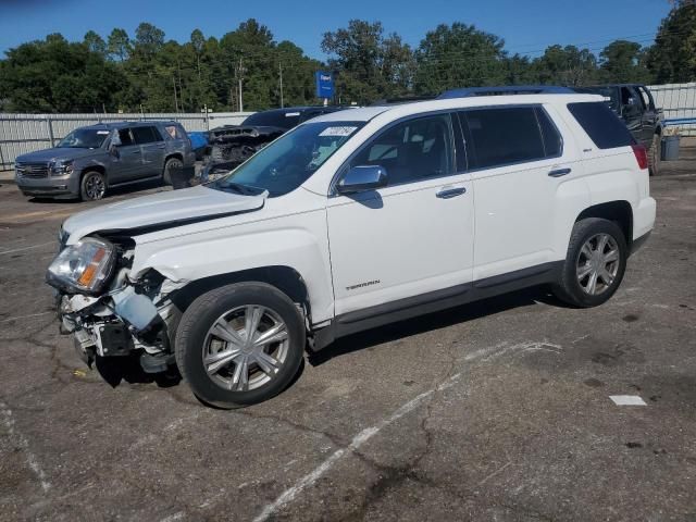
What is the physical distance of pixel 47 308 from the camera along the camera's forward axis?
609 centimetres

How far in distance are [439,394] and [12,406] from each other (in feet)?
9.26

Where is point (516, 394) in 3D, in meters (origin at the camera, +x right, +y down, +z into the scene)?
(1.08, 0.85, 3.85)

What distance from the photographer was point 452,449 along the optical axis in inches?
128

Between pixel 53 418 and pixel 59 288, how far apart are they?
822 millimetres

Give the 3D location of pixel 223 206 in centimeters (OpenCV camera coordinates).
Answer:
(-80, -35, 387)

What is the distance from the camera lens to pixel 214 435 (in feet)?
11.5

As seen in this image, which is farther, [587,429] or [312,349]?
[312,349]

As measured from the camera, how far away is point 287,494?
293cm

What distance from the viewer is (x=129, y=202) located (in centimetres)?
443

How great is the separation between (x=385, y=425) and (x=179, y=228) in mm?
1689

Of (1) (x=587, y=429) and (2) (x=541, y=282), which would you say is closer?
(1) (x=587, y=429)

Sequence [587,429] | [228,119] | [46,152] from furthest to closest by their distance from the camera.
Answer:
[228,119]
[46,152]
[587,429]

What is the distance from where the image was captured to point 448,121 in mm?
4523

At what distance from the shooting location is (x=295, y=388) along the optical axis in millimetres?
4090

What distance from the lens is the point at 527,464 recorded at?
122 inches

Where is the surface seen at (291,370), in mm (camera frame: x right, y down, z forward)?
(-363, 709, 3906)

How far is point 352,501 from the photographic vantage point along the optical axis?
286 cm

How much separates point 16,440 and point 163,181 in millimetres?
14976

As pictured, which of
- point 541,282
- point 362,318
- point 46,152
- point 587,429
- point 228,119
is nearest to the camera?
point 587,429

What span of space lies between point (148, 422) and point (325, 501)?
1.41m

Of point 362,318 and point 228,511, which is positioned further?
point 362,318

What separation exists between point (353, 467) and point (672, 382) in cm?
227
